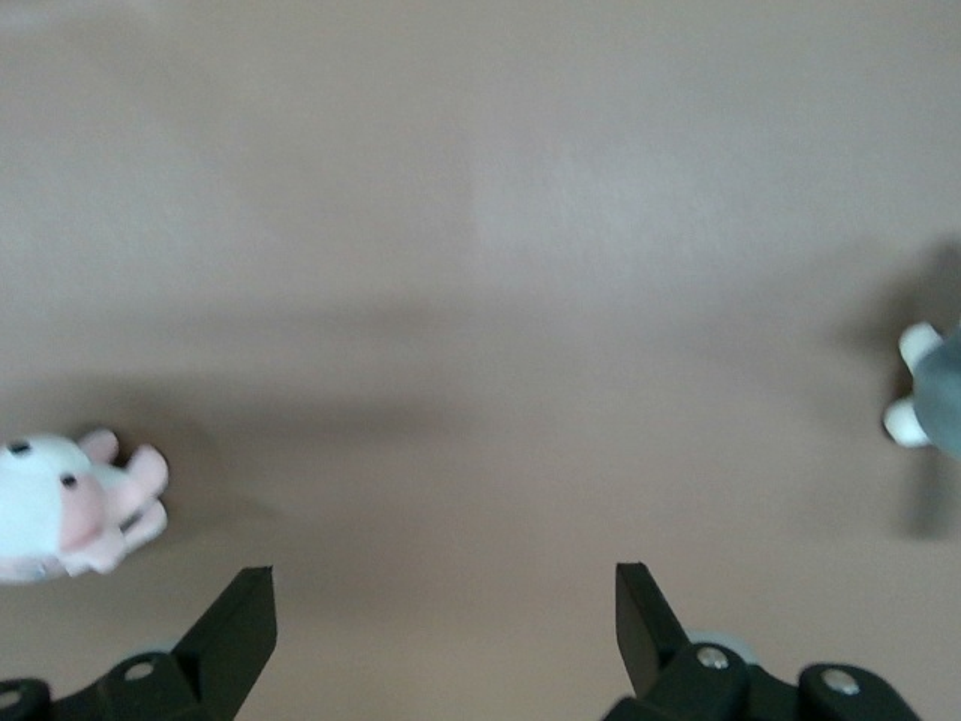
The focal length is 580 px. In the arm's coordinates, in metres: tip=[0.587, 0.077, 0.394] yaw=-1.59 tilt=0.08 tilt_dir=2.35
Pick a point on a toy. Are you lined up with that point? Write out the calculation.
Toy: at (75, 511)
Spot straight below the gripper: (493, 352)
Gap right in the image: about -0.334 m
Gap up in the image: about -0.107 m
Image right, in the arm's axes = (cos(yaw), sin(yaw)) = (cos(-1.59), sin(-1.59)) = (-0.019, -1.000)
Image up, in the arm's axes = (-sin(yaw), cos(yaw)) = (1.000, -0.019)
Move = gap right * image right + gap up * image up = -0.334 * (-0.019, -1.000) + (-0.107) * (1.000, -0.019) = (-0.101, 0.336) m
New position = tip + move = (0.587, 0.077) + (-0.101, 0.336) = (0.486, 0.413) m
Distance to move = sqrt((-0.101)^2 + 0.336^2) = 0.351 m
Lined up (within 0.02 m)? 0.351 >= 0.02, so no
